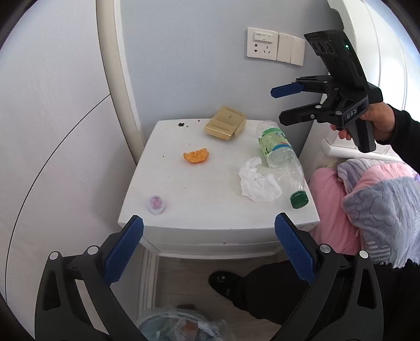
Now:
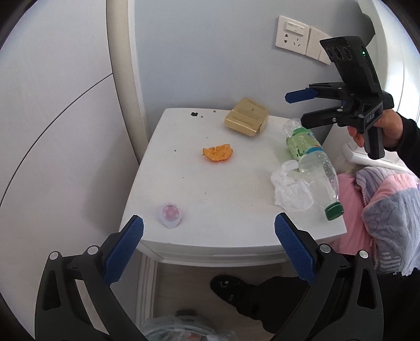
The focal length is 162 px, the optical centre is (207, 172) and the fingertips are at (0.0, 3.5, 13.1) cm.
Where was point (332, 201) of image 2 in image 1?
[296, 190]
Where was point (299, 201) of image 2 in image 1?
[267, 192]
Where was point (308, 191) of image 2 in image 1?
[276, 183]
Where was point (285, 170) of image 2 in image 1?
[250, 165]
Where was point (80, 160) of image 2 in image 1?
[88, 167]
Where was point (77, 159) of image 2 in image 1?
[86, 166]
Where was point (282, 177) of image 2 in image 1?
[247, 172]
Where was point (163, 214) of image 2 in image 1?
[151, 204]
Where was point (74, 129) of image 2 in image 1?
[83, 143]
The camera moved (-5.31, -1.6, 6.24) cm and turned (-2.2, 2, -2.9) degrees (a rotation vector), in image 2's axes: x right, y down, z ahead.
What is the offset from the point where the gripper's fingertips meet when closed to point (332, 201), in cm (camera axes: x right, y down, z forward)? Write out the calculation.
In image 1: (296, 190)
Lens distortion: too large to triangulate
Depth by eye ≈ 19.8 cm
Right of the camera ≈ 20.1 cm
Down from the camera ≈ 4.7 cm
From the fingertips = (right, down, depth) - fingertips = (20.1, 4.7, 19.8) - (0.0, 3.5, 13.1) = (20.1, 1.2, 6.7) cm
Between the fingers? no
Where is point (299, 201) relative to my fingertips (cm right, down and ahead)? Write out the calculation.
In image 1: (267, 192)
Lens distortion: too large to triangulate
Depth by eye ≈ 23.3 cm
Right of the camera ≈ 15.3 cm
Down from the camera ≈ 4.9 cm
From the fingertips = (right, down, depth) - fingertips = (15.3, 4.9, 23.3) - (0.0, 3.5, 13.1) = (15.3, 1.4, 10.2) cm
Between the fingers? no
